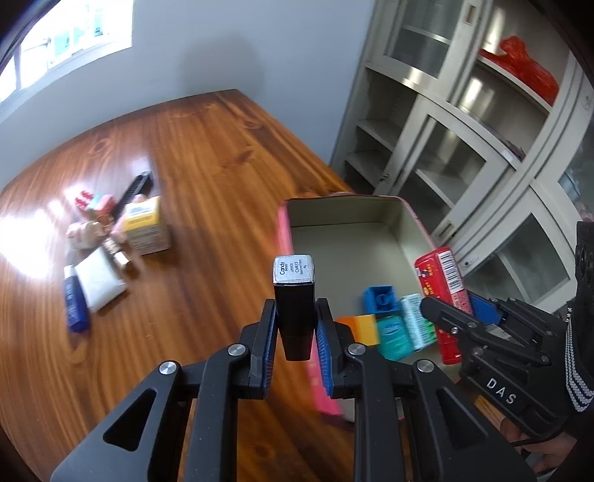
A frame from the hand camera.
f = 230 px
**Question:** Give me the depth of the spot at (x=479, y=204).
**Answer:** ~62.5 centimetres

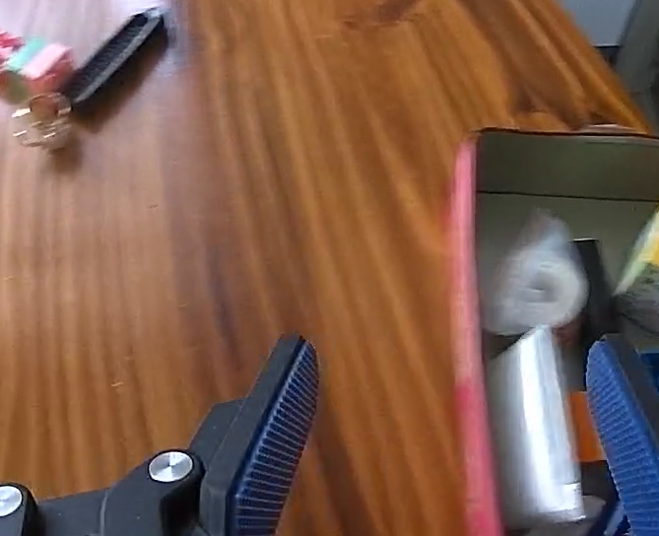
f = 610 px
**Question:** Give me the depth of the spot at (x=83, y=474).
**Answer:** ~25.3 centimetres

